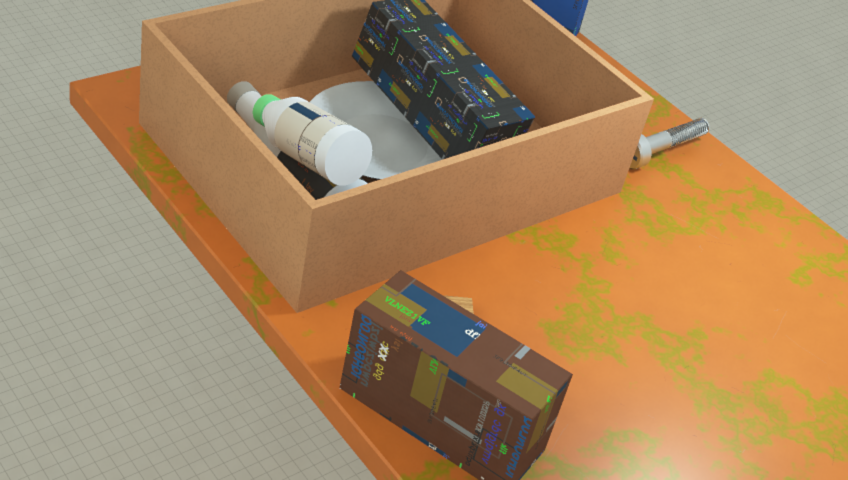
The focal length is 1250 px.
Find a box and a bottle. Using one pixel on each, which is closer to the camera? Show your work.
Box: at (452, 379), depth ≈ 94.6 cm
Bottle: at (314, 138), depth ≈ 108.8 cm
Depths: 94.6 < 108.8
Closer: box
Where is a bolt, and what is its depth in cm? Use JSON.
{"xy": [667, 140], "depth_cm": 134.8}
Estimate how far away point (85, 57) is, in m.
2.648
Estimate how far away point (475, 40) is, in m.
1.414
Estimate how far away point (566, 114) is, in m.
1.326
